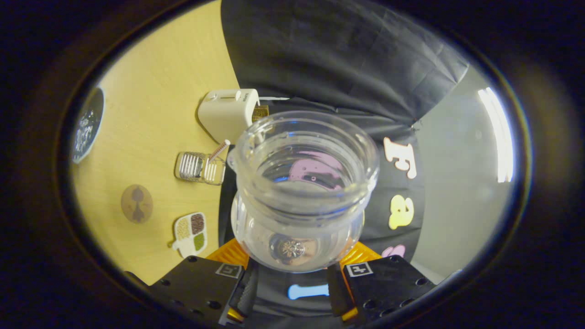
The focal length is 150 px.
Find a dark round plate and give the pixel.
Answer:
(87,125)

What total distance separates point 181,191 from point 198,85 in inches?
13.36

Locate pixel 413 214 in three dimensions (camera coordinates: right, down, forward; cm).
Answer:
(83.8, 35.5, 76.8)

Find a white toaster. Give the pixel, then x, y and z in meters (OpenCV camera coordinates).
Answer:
[228,111], at (-0.171, -0.173, 0.332)

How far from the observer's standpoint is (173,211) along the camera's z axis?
0.851 feet

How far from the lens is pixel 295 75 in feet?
2.21

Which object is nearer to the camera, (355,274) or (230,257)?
(355,274)

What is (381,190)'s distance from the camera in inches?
30.91

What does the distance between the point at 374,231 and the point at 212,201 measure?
0.83m

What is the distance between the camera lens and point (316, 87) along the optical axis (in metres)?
0.76

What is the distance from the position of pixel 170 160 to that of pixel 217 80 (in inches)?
13.72

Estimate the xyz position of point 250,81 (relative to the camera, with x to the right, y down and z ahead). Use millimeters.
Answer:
(-262, -593, 701)

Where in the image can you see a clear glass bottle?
(304,183)

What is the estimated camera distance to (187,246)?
269 mm

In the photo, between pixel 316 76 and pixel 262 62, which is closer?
pixel 262 62

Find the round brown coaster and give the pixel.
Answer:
(137, 203)

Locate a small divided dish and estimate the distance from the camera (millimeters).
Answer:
(191, 233), 301 millimeters

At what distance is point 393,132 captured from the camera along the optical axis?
3.078ft

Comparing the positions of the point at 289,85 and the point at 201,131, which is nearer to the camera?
the point at 201,131

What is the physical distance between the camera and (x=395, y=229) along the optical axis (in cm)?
71.8

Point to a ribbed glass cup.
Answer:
(200, 167)

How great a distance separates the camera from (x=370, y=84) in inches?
26.61

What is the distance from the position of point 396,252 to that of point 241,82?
1573 millimetres
